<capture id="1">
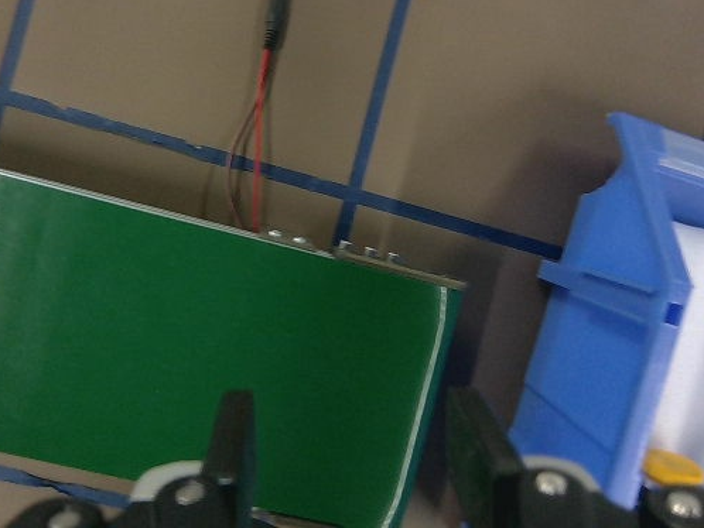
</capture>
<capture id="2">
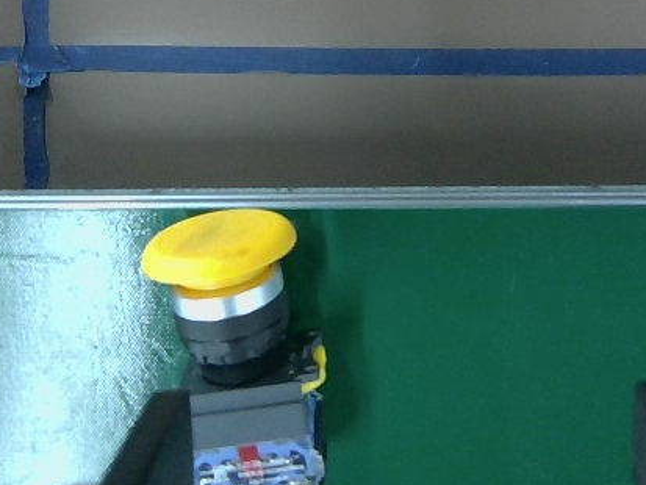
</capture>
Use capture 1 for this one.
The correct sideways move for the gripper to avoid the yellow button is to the left.
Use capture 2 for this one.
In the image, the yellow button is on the left.
